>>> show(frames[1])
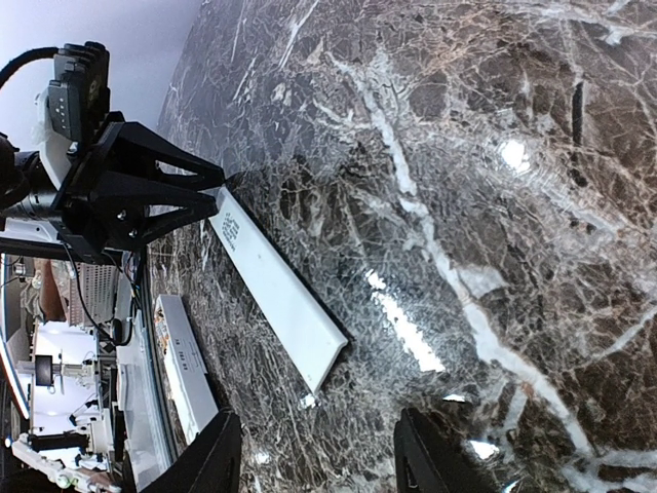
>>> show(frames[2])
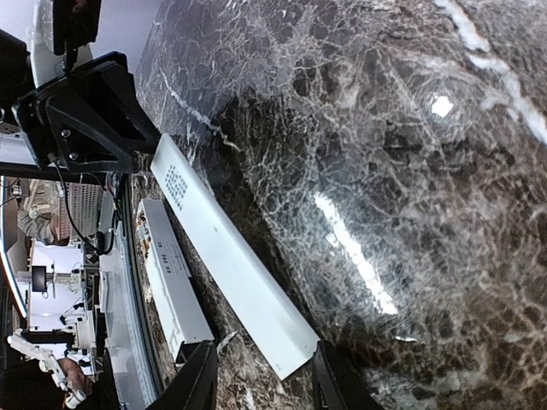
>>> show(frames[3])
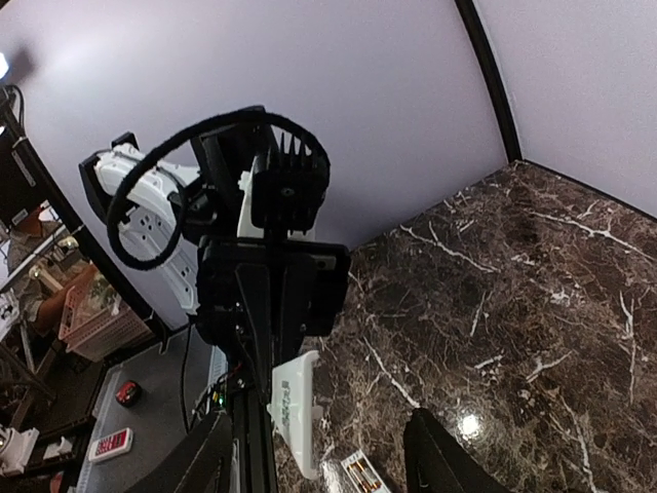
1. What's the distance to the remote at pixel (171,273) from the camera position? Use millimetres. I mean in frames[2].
185 millimetres
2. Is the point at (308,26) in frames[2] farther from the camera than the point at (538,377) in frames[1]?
Yes
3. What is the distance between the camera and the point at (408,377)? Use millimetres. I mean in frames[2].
68 millimetres
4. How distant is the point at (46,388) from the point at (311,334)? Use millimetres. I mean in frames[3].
3519 millimetres
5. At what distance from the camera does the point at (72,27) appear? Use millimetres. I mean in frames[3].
504 millimetres
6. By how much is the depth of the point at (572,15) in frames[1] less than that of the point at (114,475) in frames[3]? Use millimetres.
437 millimetres
